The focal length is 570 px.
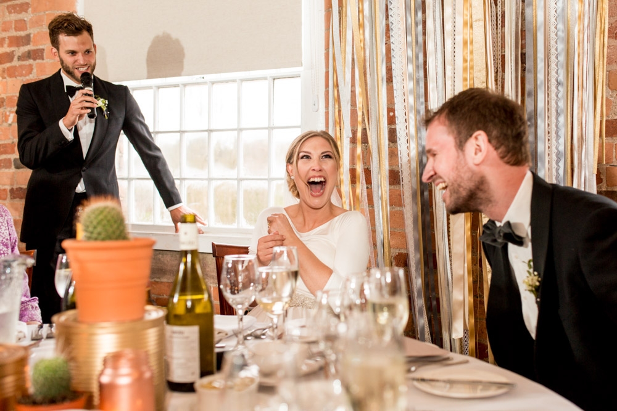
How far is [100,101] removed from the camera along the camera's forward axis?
2895 mm

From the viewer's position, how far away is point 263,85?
3.09m

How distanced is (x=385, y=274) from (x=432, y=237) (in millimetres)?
1440

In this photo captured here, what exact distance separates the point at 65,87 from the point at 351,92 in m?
1.51

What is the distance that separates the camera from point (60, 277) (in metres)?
1.47

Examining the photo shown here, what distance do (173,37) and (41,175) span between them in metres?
1.04

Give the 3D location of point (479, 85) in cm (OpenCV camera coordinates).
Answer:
(66, -46, 221)

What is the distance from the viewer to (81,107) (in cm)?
272

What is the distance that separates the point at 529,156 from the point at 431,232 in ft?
2.89

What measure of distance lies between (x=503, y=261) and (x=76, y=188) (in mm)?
2208

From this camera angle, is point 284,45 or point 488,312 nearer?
point 488,312

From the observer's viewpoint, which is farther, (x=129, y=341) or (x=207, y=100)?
(x=207, y=100)

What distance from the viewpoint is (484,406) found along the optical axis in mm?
906

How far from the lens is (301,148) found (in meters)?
2.27

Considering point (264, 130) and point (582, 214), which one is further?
point (264, 130)

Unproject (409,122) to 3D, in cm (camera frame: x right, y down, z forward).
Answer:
(41, -34, 233)

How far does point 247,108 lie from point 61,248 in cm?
122

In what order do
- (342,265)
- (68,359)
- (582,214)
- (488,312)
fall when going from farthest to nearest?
(342,265) → (488,312) → (582,214) → (68,359)

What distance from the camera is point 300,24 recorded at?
9.37 feet

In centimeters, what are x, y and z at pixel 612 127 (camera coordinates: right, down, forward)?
(114, -29, 213)

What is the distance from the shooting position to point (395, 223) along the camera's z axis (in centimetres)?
257

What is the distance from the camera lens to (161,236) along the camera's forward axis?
323cm

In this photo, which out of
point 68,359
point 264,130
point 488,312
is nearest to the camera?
point 68,359
